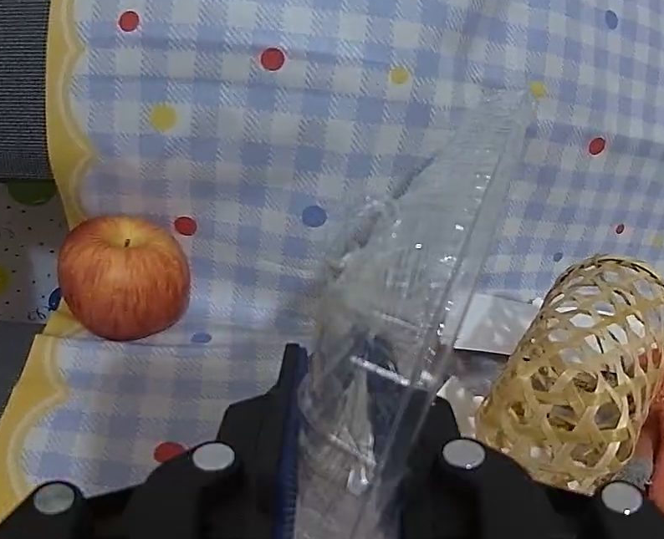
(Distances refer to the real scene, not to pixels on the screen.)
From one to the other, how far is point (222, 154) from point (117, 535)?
9.81 inches

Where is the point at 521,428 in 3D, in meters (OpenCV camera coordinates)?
(0.075, 0.064, 0.190)

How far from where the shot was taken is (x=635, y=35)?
0.317 m

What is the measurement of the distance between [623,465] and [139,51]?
0.316 m

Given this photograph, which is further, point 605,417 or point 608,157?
point 608,157

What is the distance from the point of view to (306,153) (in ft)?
0.960

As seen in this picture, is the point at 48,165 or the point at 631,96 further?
the point at 631,96

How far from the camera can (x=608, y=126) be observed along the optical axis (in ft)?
1.106

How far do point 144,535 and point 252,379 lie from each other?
0.223m

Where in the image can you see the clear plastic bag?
(402, 306)

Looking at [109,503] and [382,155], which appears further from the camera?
[382,155]

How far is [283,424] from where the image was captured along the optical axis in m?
0.088

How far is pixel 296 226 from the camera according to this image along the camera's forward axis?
32.1 cm

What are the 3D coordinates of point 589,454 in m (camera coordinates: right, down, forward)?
(0.102, 0.075, 0.178)

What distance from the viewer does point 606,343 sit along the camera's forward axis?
19.7cm

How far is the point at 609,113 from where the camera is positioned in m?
0.332

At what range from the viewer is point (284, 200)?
31.1 centimetres
